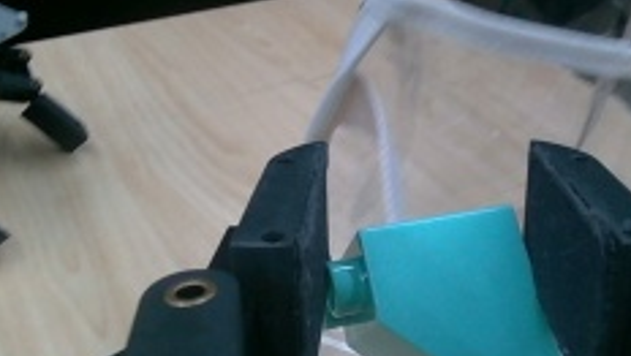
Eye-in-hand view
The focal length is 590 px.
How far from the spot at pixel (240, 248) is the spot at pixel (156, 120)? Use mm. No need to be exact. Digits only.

401

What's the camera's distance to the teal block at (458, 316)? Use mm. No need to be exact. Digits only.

95

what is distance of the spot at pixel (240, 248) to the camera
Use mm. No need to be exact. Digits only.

74

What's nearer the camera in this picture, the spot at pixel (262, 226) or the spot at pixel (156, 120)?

spot at pixel (262, 226)

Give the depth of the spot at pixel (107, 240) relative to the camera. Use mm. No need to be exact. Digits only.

365

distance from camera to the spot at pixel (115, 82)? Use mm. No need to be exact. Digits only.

493

